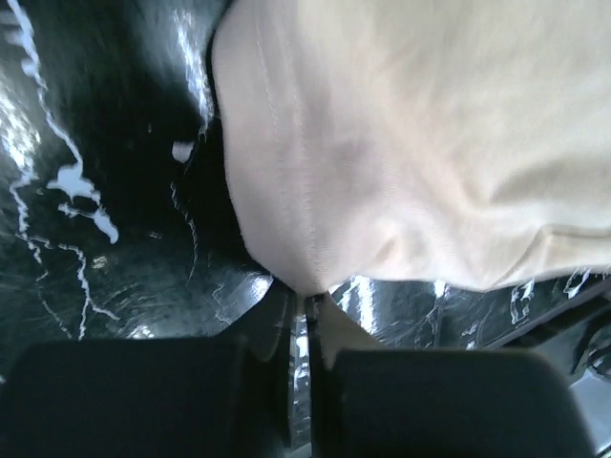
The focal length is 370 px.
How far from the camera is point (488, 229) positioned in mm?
183

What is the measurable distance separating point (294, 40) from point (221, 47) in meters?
0.021

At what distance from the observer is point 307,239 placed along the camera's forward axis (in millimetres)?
128

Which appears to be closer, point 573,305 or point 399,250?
point 399,250

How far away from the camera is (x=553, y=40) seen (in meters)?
0.150

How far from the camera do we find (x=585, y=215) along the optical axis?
0.647ft

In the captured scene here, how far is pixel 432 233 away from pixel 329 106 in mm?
79

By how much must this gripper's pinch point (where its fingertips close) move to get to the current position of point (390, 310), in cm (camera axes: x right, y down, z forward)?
(4.6, 2.2, 4.8)

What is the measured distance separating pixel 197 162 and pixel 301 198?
35 mm

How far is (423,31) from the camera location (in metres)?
0.126

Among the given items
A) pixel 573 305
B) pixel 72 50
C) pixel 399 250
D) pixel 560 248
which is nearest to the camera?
pixel 72 50

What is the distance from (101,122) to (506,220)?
0.180 metres

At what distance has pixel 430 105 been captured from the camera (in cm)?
14.1

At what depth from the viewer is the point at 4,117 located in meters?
0.090

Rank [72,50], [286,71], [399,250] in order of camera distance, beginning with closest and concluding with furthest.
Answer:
[72,50] < [286,71] < [399,250]

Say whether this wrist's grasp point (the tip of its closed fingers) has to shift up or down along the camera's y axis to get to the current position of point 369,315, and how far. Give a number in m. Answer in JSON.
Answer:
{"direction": "down", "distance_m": 0.023}

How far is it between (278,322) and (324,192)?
0.171 feet

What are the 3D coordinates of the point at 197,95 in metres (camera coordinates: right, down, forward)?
(-0.032, -0.039, 0.106)

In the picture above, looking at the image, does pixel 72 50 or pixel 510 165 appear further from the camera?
pixel 510 165

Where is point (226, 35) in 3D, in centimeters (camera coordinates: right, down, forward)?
(-2.2, -5.4, 10.1)

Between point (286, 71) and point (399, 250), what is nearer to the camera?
point (286, 71)

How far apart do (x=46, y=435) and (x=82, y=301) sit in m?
0.108

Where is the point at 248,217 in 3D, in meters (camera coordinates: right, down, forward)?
(-0.020, -0.005, 0.128)

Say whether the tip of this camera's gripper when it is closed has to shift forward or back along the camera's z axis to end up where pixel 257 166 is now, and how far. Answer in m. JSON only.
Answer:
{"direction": "back", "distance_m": 0.030}

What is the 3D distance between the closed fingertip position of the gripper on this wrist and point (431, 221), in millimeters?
63

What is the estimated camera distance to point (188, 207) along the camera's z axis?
0.399ft

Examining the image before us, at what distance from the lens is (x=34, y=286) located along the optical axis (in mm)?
112
